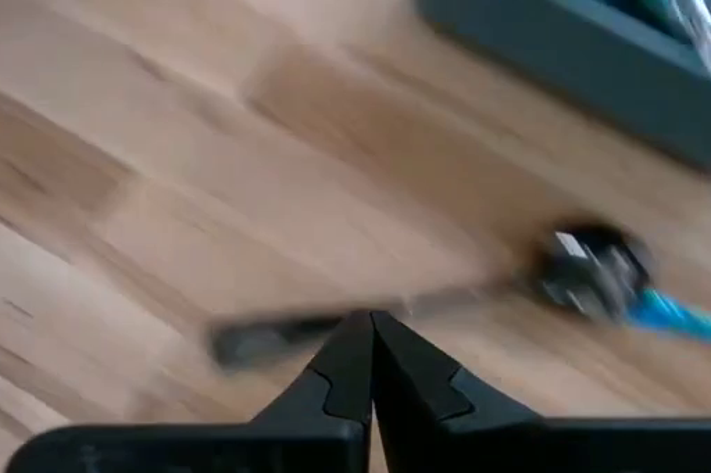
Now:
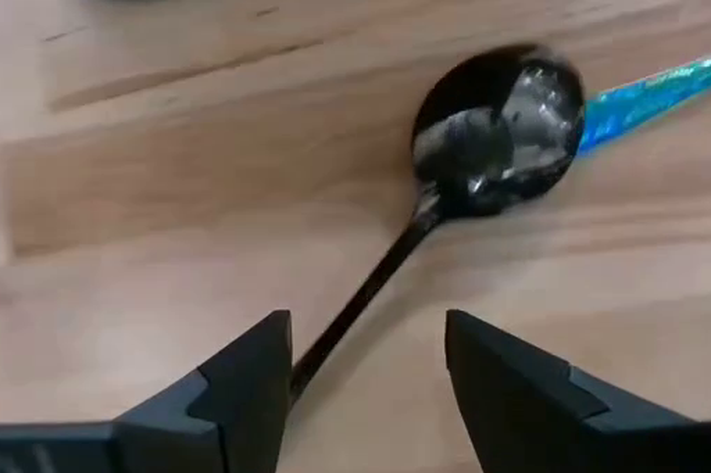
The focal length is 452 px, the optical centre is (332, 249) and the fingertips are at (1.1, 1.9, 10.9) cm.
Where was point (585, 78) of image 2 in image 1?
[656, 280]
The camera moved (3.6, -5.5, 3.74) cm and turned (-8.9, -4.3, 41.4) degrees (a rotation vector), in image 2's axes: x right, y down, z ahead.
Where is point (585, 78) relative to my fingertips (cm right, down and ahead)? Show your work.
Match in image 1: (656, 280)
Lens distortion: small
With the camera's turn undone = (656, 280) rotated by (8.9, 4.3, -41.4) degrees = (629, -42)
Parallax in y = -42 - 78 = -120 px
Pixels from centre = -42 - 249 = -291 px
Depth = (focal length * move down - pixels from centre * move ahead) / parallax = (452 * (-5.5) - (-291) * 3.74) / (-120) = (-2486 - (-1088.34)) / (-120) = -1397.66 / (-120) = 11.6 cm
Right of the camera = (x - centre x) * depth / focal length = (585 - 332) * 11.6 / 452 = 6.5 cm
Down from the camera = (y - centre y) * depth / focal length = (78 - 249) * 11.6 / 452 = -4.4 cm
From the fingertips = (right, down, depth) - fingertips = (6.5, -4.4, 11.6) - (1.1, 1.9, 10.9) = (5.4, -6.3, 0.7) cm
Between the fingers? no
